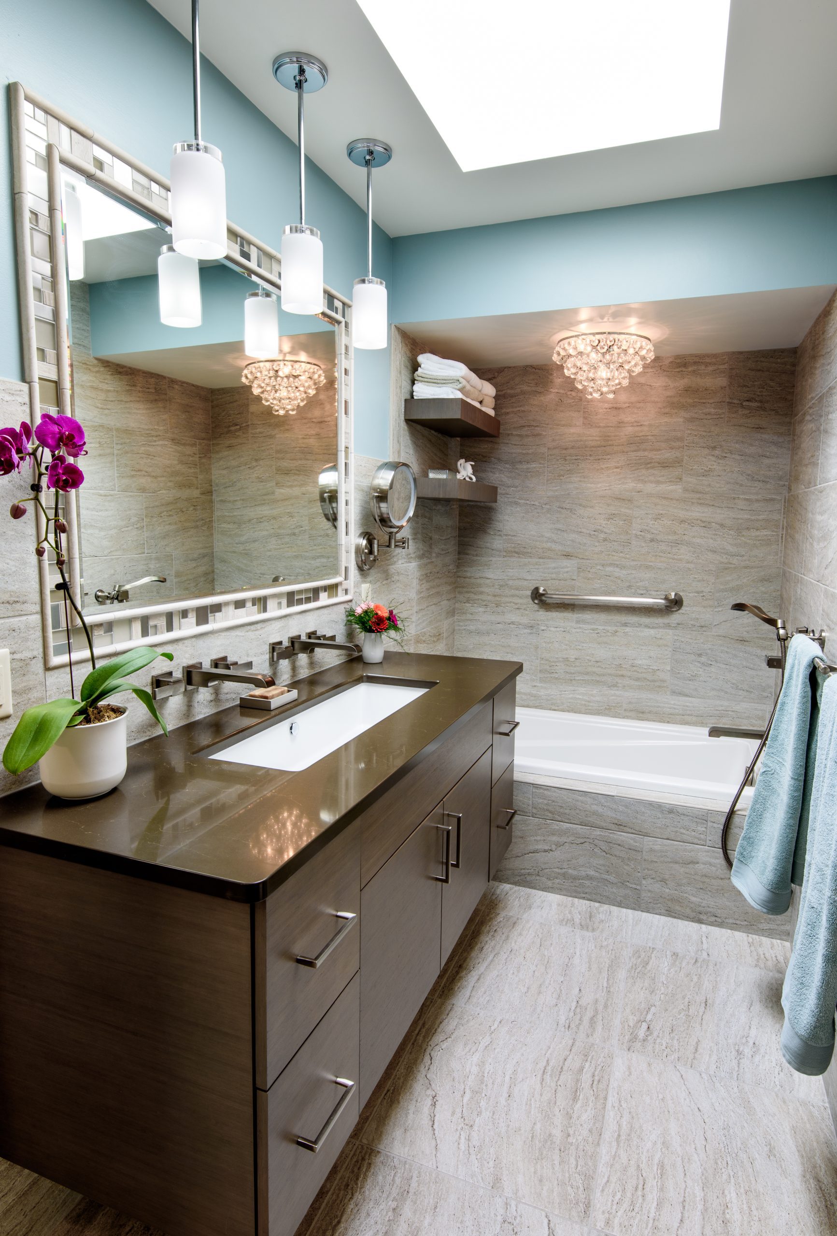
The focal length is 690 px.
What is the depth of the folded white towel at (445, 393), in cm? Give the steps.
Opposite edges: (412, 394), (477, 401)
Physical size ~ 26.6 cm
Size in pixels = sqrt((477 - 412)**2 + (401 - 394)**2) = 65 px
Distance from the camera = focal length * physical size / size in pixels = 690 * 26.6 / 65 = 282.4 cm
